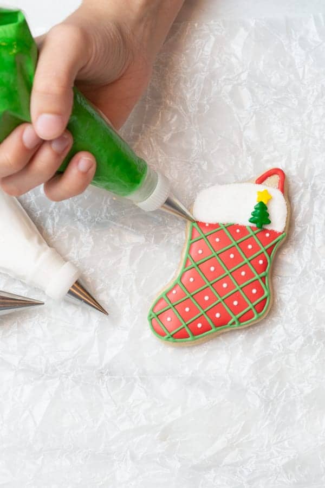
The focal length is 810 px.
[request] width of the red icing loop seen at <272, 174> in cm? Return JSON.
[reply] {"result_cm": 1.3}
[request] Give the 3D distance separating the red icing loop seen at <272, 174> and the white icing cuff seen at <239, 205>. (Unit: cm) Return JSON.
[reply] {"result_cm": 2.4}
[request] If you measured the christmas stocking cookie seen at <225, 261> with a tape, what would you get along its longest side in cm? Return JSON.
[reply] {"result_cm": 10.0}
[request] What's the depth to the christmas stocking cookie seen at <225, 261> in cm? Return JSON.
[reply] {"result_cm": 40.5}
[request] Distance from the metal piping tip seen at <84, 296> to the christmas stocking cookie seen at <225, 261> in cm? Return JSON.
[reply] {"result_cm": 7.3}
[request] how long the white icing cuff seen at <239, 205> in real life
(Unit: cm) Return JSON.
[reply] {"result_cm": 4.7}
